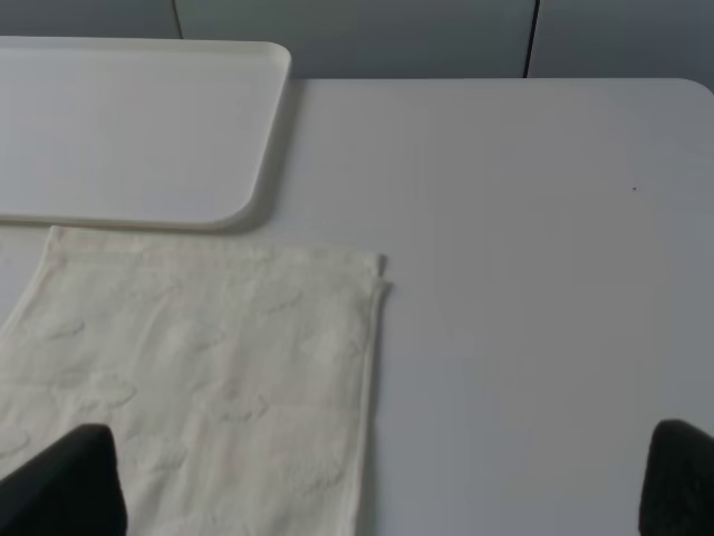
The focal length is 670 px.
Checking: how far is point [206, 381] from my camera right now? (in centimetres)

42.6 centimeters

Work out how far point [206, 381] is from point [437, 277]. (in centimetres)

17.6 centimeters

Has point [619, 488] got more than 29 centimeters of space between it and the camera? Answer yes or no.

Yes

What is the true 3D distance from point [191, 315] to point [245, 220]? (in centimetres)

9.8 centimeters

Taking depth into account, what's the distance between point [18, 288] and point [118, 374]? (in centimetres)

11.6 centimeters

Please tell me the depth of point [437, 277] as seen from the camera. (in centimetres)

48.3 centimeters

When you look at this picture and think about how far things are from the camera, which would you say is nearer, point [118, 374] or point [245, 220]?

Point [118, 374]

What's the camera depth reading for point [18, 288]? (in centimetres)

48.3 centimeters

